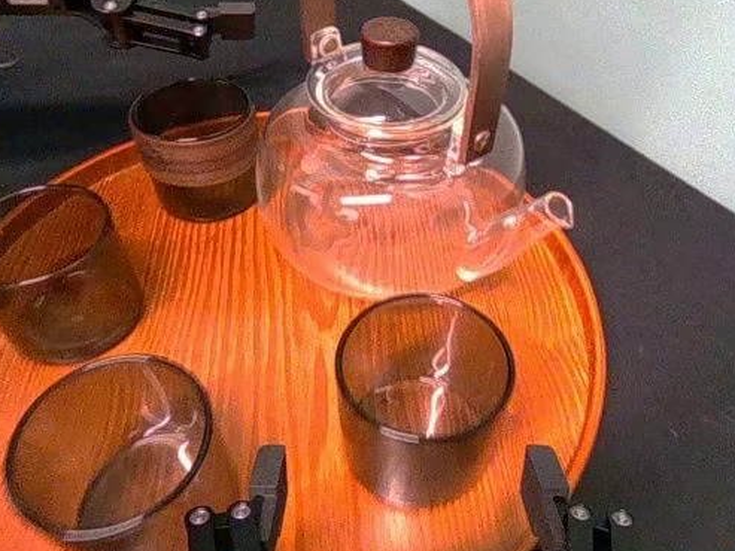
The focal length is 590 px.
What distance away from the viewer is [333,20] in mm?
312

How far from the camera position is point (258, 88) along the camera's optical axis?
1.578 feet

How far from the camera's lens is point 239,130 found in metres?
0.326

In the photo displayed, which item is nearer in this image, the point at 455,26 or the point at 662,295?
the point at 662,295

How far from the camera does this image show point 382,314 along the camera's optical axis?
23.4 cm

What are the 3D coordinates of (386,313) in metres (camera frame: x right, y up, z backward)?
(0.008, -0.015, -0.234)

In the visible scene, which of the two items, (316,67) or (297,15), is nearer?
(316,67)

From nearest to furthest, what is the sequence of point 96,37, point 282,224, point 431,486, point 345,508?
point 431,486 < point 345,508 < point 282,224 < point 96,37

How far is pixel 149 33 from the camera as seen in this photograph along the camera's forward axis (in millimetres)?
303

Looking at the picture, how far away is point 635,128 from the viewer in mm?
414

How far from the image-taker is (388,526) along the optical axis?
23.1 cm

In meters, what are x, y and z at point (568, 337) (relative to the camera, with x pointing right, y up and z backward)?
(0.103, -0.032, -0.295)

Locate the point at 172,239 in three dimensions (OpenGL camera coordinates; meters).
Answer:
(-0.115, 0.021, -0.350)

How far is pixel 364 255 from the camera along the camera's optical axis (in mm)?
282

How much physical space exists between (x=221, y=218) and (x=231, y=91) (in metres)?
0.077

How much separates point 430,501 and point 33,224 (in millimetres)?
229

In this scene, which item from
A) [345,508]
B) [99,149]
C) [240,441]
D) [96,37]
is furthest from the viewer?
[96,37]

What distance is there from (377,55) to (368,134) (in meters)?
0.036

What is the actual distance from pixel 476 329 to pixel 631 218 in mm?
187

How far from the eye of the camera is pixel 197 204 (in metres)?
0.347

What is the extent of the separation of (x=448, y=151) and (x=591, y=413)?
13.1 centimetres

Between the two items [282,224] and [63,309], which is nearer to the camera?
[63,309]

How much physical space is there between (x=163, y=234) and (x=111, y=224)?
0.273 feet
